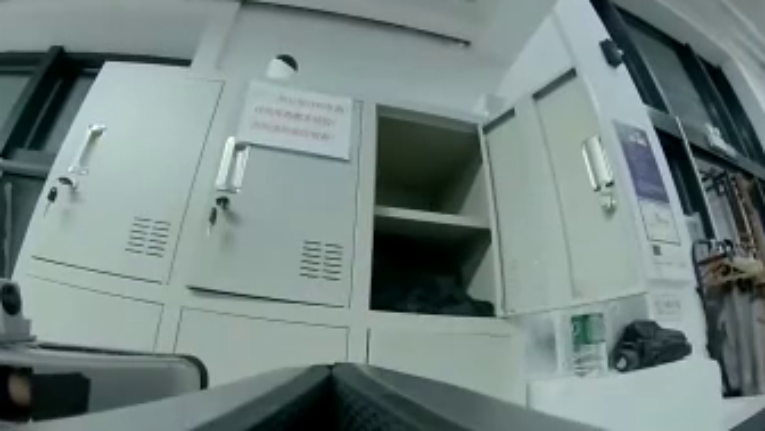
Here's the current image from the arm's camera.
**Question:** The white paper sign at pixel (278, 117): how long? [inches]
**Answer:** close to 8.4 in

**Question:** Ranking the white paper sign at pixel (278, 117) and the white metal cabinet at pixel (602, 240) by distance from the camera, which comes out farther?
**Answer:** I'd go with the white paper sign.

